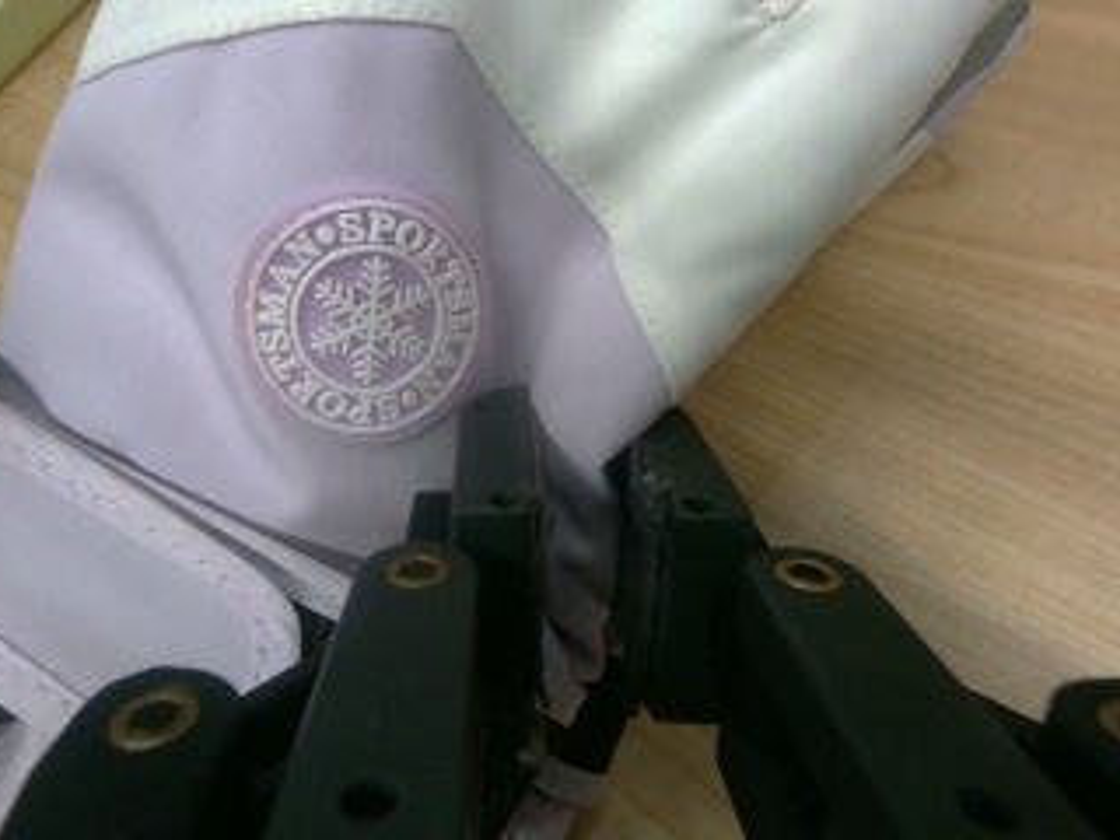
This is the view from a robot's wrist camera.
sensor-to-round snowflake badge at pixel (362, 316) distance - 8 cm.
